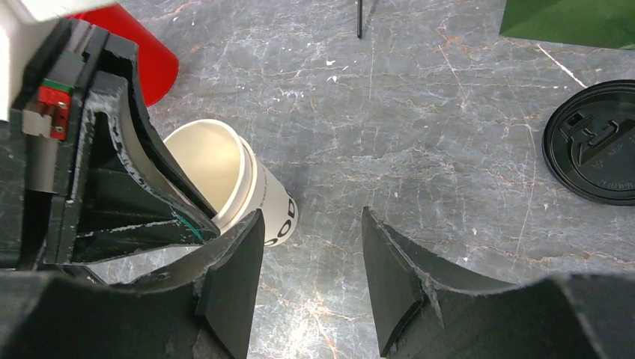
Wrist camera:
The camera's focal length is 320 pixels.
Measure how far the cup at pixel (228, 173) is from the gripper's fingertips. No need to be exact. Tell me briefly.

I'd put it at 16 cm.

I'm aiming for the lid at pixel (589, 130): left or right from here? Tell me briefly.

Looks like right.

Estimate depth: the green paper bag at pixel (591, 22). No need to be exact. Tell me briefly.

About 27 cm from the camera.

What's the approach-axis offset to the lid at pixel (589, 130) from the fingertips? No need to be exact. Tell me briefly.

About 10 cm along the axis.

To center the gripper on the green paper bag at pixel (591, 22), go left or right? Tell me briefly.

Right, as far as I can tell.

